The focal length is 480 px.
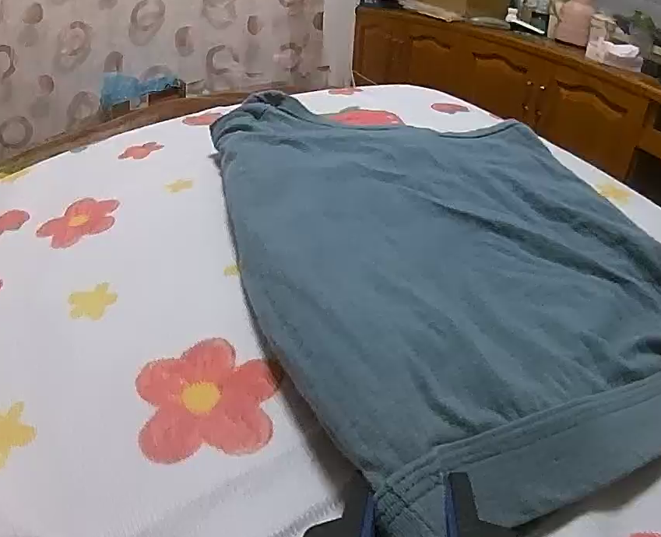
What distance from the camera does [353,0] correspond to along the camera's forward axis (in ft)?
6.585

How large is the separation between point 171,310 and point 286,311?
56 millimetres

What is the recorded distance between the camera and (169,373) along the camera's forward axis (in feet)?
0.546

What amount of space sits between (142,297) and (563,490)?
0.181 meters

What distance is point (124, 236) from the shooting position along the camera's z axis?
0.806 feet

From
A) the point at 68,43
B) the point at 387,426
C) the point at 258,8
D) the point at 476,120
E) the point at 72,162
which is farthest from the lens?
the point at 258,8

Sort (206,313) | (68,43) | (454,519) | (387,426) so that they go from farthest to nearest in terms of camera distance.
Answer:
(68,43), (206,313), (387,426), (454,519)

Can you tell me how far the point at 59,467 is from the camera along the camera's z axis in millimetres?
133

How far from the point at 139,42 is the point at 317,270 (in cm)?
193.7

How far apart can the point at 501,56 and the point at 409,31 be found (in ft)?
1.641

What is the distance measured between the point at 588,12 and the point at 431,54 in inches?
23.56

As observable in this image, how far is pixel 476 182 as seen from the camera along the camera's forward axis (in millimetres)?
260

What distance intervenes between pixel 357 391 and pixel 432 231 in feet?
0.332

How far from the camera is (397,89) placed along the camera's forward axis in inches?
18.26

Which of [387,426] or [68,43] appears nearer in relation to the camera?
[387,426]

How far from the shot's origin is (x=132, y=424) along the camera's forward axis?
0.487 feet

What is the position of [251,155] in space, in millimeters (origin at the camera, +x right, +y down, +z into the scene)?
(-47, -67, 278)

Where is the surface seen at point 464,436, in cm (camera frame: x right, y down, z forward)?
(3.8, 4.8, 13.0)

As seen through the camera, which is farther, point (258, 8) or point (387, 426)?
point (258, 8)

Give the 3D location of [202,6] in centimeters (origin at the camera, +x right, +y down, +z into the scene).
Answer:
(-54.9, -108.8, 173.0)

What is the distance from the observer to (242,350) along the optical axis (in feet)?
0.576

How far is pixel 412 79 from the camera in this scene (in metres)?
1.831

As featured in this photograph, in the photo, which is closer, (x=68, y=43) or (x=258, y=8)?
(x=68, y=43)
